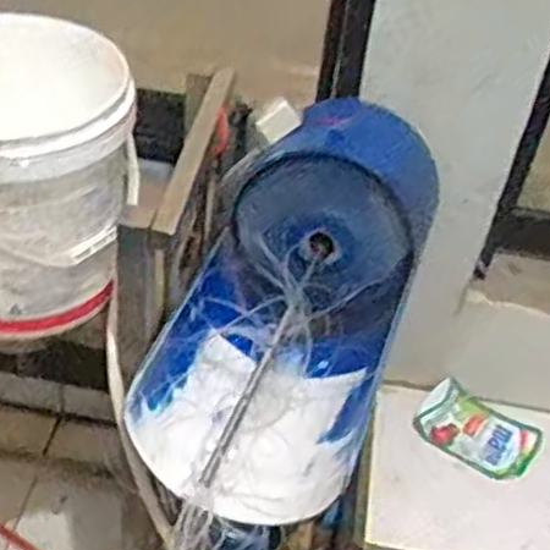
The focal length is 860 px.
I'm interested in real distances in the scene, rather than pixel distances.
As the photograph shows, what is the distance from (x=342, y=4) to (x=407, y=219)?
433mm

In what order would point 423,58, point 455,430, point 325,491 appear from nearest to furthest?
1. point 325,491
2. point 423,58
3. point 455,430

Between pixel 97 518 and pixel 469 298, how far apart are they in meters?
0.873

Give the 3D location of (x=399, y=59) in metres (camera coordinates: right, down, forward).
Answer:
(0.203, -0.355, 1.505)

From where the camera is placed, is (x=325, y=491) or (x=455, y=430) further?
(x=455, y=430)

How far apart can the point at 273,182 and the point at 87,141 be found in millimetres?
410

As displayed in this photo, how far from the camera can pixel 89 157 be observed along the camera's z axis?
38.82 inches

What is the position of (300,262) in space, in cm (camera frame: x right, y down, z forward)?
(3.7, -1.8, 133.9)

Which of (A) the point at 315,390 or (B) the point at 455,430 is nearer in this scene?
(A) the point at 315,390

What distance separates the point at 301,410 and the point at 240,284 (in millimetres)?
203

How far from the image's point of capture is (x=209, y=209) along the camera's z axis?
1.379 meters

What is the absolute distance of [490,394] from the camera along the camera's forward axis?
69.15 inches

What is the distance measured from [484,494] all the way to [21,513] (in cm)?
91.6

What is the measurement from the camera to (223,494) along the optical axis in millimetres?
1110

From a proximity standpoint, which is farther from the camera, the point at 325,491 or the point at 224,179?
the point at 224,179

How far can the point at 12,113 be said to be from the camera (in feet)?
3.315

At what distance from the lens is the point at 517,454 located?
5.267ft

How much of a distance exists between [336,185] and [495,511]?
26.26 inches

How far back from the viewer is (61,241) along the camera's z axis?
101.9 centimetres

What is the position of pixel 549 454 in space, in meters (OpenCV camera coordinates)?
(0.507, 0.333, 1.609)

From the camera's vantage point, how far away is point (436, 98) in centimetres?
152.3

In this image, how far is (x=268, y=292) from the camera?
1.228m

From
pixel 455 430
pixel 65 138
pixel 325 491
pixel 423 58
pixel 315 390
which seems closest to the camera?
pixel 65 138
